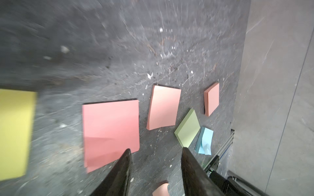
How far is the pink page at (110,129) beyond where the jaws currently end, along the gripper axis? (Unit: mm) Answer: 53 millimetres.
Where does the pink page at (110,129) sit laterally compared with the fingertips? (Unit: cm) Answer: 6.4 centimetres to the left.
